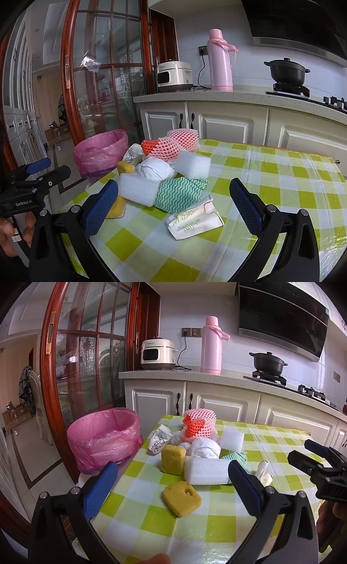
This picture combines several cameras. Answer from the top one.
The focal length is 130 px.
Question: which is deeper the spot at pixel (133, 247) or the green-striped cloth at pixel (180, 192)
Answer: the green-striped cloth at pixel (180, 192)

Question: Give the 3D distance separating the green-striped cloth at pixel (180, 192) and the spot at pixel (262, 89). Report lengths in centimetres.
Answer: about 99.9 centimetres

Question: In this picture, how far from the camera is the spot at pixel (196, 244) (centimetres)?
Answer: about 17.3 centimetres

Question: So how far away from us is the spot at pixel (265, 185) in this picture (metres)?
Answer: about 0.261 metres

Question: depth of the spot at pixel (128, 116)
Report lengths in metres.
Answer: about 0.993 metres

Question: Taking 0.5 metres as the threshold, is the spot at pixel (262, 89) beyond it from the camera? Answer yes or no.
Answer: yes

